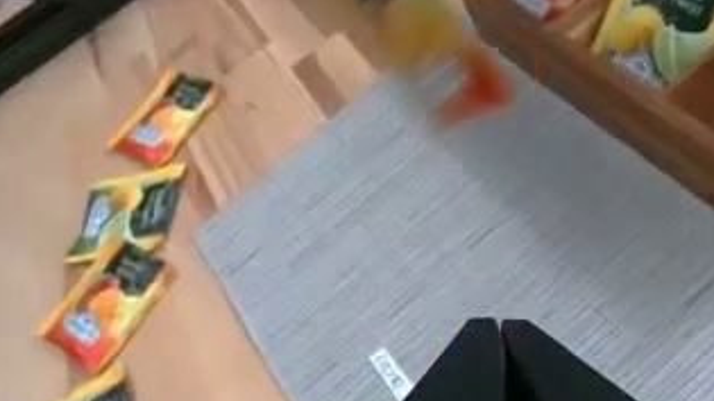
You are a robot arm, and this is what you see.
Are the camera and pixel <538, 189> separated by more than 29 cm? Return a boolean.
True
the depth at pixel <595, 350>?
~31.2 cm
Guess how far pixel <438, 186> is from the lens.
~40.4 cm
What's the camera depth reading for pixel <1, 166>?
~62.1 cm
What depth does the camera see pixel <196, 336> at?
~42.3 cm
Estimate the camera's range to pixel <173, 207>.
~49.5 cm
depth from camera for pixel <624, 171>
~35.6 cm
